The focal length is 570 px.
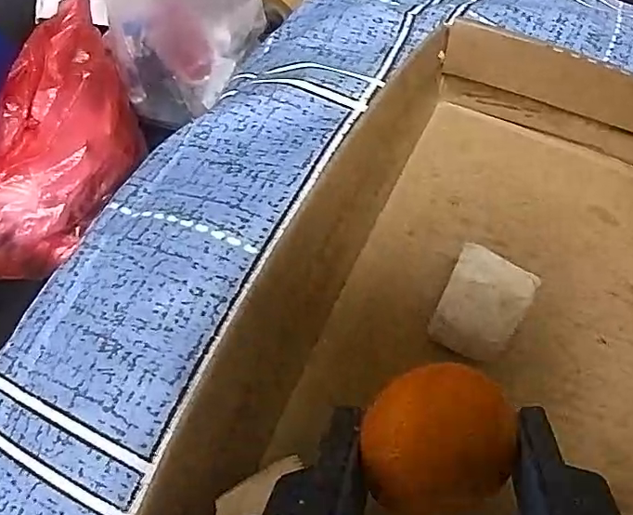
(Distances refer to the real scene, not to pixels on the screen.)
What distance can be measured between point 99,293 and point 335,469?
0.325ft

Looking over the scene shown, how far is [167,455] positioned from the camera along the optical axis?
0.354 ft

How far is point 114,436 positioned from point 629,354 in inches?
5.83

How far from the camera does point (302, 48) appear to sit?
227 mm

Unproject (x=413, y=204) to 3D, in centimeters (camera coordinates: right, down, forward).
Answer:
(3.2, -1.7, 18.7)

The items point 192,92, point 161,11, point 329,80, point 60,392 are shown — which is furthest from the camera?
point 192,92

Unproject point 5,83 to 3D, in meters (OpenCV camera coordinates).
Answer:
(-0.308, -0.163, 0.474)

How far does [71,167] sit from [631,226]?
46.8 cm

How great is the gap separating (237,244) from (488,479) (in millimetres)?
102

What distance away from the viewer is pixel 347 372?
154 millimetres

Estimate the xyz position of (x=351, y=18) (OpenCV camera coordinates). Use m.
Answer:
(0.012, -0.104, 0.233)

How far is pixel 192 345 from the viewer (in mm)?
153

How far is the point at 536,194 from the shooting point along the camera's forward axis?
0.615ft

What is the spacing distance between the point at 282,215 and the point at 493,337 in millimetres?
76

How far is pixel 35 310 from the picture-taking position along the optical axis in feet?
0.543

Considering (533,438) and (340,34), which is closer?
(533,438)

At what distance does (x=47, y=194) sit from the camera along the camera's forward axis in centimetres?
48.5

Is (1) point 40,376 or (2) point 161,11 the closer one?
(1) point 40,376

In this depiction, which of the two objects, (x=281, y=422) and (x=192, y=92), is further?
(x=192, y=92)

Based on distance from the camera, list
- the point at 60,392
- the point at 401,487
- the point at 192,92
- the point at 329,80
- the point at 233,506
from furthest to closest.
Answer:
1. the point at 192,92
2. the point at 329,80
3. the point at 60,392
4. the point at 233,506
5. the point at 401,487

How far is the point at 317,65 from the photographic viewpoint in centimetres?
21.6

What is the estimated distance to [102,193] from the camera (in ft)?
1.707

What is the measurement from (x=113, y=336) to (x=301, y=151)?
0.087 m
